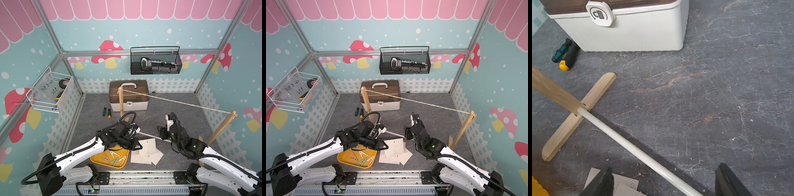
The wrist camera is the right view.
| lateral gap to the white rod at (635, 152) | Left by 0.05 m |
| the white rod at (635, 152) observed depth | 0.28 m |
